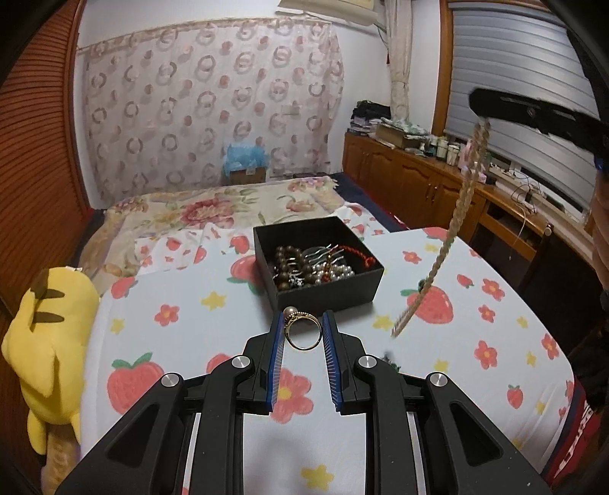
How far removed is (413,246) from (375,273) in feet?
0.640

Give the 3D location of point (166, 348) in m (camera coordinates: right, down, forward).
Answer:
(-0.155, 0.101, 0.217)

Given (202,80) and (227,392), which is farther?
(202,80)

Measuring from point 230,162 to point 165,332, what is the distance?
187.7cm

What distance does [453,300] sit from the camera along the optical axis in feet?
0.985

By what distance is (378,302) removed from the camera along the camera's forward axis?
0.294 metres

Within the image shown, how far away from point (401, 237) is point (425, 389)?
397mm

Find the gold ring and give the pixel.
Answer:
(301, 330)

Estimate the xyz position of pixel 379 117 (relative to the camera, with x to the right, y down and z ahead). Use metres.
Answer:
(0.677, -1.277, 1.766)

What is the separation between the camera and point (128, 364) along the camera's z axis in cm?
19.0

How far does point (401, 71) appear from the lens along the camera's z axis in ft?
4.815

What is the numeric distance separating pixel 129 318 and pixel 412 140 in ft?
6.180

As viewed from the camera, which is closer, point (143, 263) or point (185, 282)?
point (185, 282)

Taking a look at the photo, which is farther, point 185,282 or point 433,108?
point 433,108

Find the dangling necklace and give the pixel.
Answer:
(449, 232)

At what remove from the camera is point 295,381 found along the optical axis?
0.207m

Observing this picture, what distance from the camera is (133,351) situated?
205 millimetres

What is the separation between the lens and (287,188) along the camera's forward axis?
1.292 meters

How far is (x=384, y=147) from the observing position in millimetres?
1659
